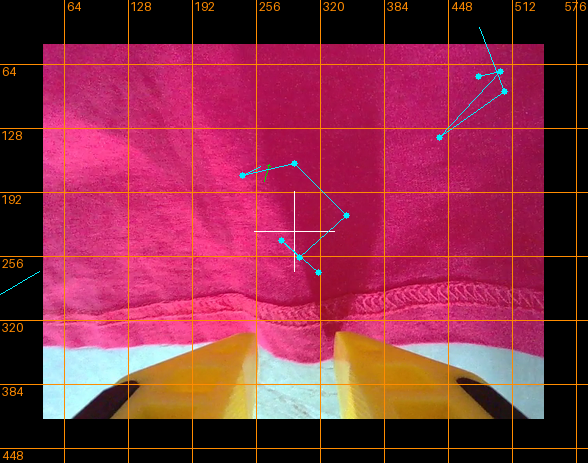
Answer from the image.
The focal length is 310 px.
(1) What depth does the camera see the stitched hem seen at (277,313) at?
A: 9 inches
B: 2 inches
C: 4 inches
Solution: C
